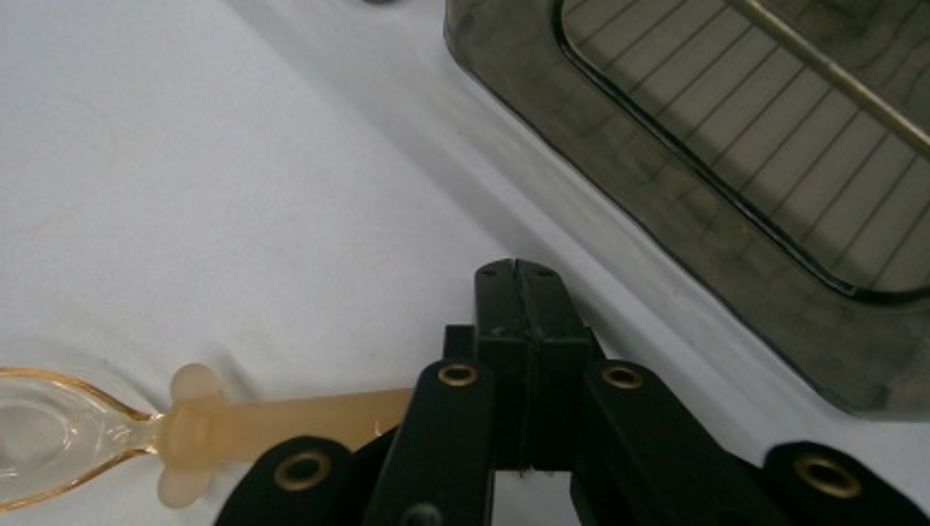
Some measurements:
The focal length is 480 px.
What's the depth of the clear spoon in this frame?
9.9 cm.
